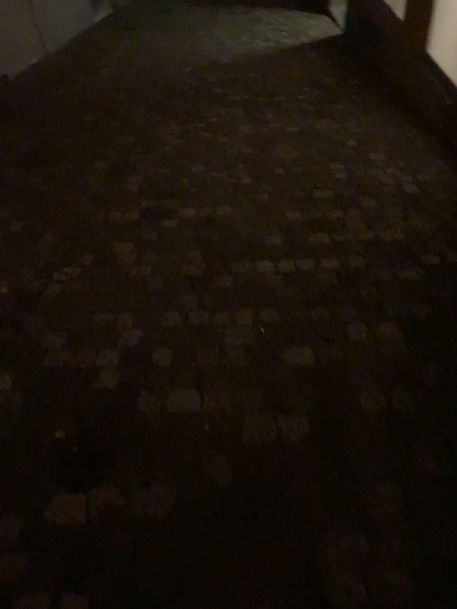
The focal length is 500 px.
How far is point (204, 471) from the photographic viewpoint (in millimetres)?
1344

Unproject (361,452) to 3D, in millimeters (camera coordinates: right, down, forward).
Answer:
(356, 408, 1331)

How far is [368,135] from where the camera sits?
10.3 ft

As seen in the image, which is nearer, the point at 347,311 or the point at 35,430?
the point at 35,430

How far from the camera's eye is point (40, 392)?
5.25 ft

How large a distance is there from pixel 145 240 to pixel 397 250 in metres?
1.10

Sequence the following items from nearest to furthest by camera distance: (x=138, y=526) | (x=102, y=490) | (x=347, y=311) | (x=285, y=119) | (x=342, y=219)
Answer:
(x=138, y=526)
(x=102, y=490)
(x=347, y=311)
(x=342, y=219)
(x=285, y=119)

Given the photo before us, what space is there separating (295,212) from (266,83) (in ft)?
7.84

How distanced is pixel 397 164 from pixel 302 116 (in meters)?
0.98

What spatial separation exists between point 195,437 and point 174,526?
255mm

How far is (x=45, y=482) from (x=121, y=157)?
7.37 ft

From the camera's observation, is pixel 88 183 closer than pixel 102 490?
No

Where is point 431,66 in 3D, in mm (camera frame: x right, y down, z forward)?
(1176, -1339, 2904)

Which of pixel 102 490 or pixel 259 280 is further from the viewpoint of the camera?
pixel 259 280

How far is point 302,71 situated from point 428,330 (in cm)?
367

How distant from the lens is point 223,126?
3.44 m

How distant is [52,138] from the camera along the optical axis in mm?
3418

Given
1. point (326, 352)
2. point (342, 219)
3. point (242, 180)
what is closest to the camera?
point (326, 352)

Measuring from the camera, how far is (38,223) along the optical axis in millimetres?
2498

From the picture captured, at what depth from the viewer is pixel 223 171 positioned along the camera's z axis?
284 centimetres

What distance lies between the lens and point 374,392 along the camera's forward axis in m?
1.49

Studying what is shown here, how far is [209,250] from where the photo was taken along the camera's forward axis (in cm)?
219

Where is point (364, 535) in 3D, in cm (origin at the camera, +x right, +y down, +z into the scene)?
(32, 55, 116)
